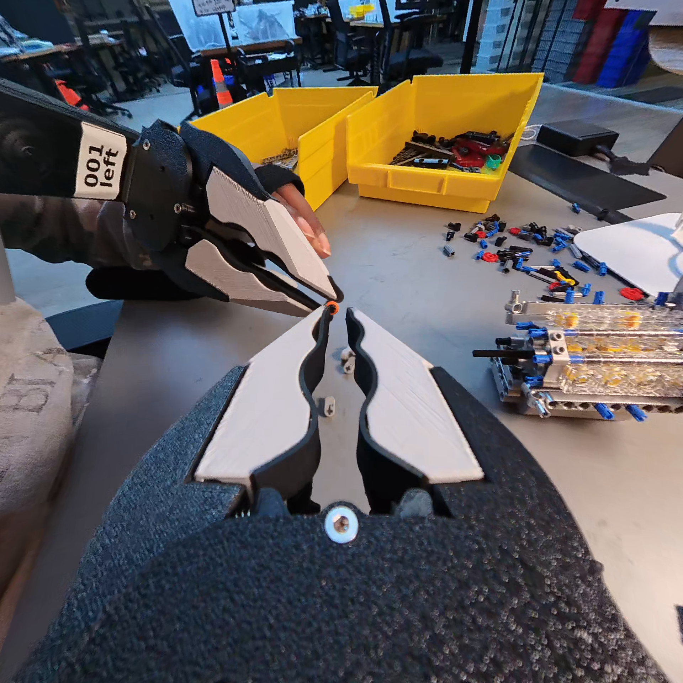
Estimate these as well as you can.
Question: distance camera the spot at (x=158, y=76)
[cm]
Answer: 444.7 cm

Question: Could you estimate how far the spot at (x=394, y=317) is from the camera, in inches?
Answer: 10.8 in

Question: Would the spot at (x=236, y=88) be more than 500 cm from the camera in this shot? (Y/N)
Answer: N

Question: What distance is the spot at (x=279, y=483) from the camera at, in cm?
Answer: 6.7 cm

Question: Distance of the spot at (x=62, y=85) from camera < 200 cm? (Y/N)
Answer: N

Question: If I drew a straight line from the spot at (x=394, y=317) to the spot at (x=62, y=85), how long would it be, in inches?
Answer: 221.1 in

